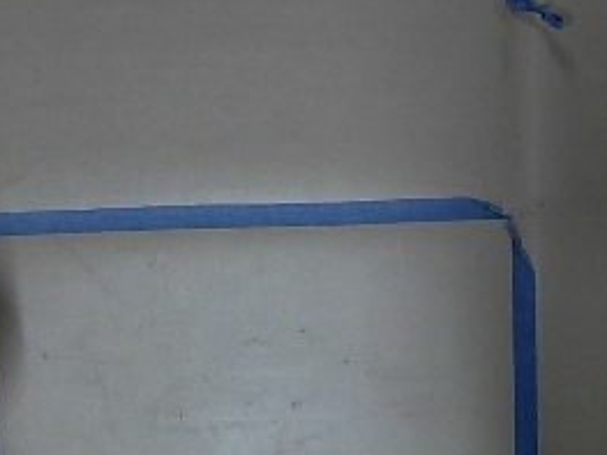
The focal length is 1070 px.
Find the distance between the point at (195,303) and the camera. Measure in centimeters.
approx. 47.3 cm
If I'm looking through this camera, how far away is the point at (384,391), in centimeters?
approx. 46.4 cm
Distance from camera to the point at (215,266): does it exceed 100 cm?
nope
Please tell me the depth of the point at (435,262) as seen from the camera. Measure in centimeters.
approx. 45.7 cm
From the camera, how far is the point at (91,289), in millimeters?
approx. 480 mm
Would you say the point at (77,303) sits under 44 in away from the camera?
yep
